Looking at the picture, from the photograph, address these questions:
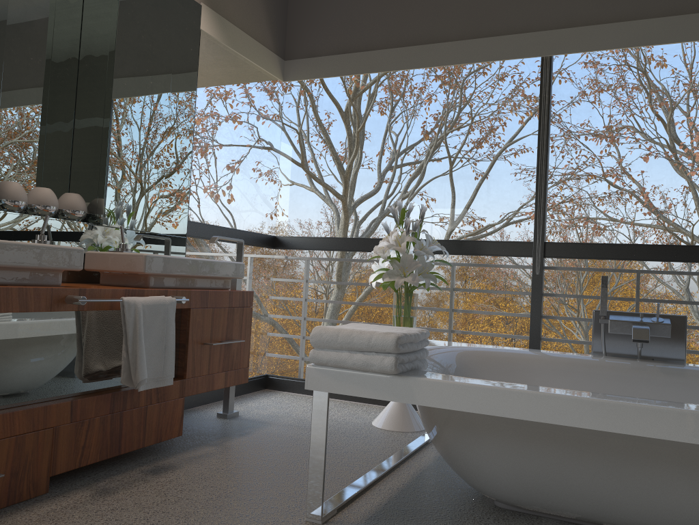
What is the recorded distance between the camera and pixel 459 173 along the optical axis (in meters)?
5.81

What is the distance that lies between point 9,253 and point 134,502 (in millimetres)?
928

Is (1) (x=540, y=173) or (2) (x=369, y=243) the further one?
(2) (x=369, y=243)

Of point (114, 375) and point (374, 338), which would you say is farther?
point (114, 375)

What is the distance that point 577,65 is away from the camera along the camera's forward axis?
561 cm

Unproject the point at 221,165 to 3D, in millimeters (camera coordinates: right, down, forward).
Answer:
(-1265, -895, 5983)

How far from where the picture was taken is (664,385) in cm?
256

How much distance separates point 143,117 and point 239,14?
1.17 metres

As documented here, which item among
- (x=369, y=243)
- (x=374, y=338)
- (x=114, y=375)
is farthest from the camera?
(x=369, y=243)

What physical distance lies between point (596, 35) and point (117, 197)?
109 inches

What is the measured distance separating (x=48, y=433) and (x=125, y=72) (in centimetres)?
172

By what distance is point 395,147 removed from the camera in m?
19.4

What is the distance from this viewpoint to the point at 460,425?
2.04 meters

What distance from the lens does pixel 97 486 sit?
7.15ft

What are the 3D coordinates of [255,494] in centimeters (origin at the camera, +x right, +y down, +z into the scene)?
(-34, 86, 218)

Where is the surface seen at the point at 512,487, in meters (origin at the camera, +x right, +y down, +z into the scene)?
(0.55, 0.78, 2.04)

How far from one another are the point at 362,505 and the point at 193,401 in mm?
1701

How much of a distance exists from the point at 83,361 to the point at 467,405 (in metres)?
1.43

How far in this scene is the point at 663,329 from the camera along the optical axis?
8.98ft

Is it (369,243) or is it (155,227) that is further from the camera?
(369,243)

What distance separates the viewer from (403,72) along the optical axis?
1879 centimetres

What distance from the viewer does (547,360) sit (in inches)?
110

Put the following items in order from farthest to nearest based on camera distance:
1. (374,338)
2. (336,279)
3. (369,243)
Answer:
1. (336,279)
2. (369,243)
3. (374,338)
